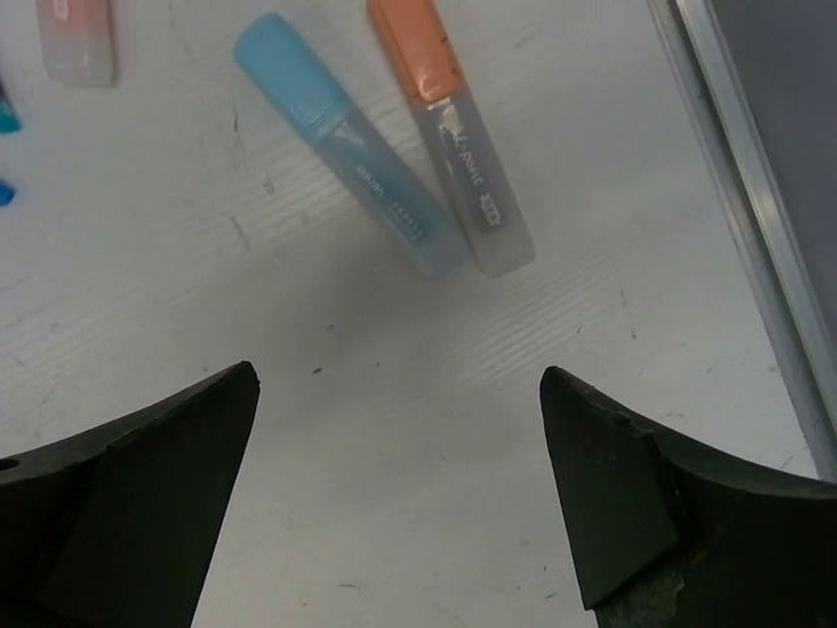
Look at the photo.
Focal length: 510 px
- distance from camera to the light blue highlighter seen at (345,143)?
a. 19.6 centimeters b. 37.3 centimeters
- a.
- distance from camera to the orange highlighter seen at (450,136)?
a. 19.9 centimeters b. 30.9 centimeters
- a.
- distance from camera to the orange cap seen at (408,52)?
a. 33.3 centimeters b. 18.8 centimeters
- b.
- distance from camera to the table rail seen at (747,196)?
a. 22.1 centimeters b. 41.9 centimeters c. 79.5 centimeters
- a.
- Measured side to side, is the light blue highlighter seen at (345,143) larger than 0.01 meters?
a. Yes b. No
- a.
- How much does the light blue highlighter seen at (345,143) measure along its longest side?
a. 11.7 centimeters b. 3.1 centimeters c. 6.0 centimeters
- a.
